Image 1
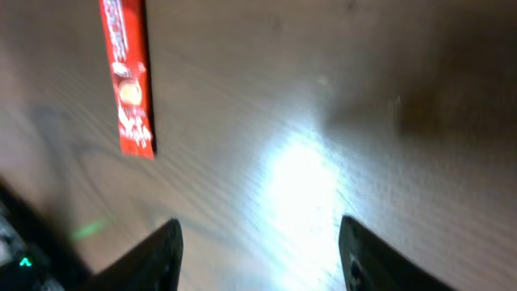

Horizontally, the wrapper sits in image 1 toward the left.
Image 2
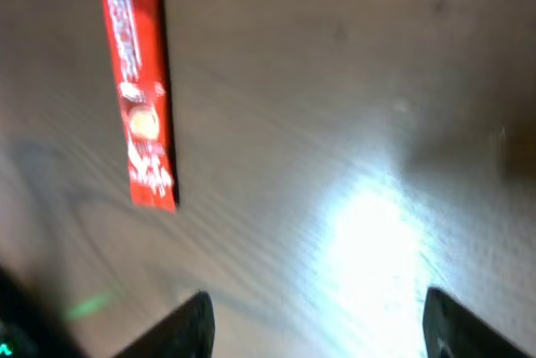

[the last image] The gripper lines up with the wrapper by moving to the left.
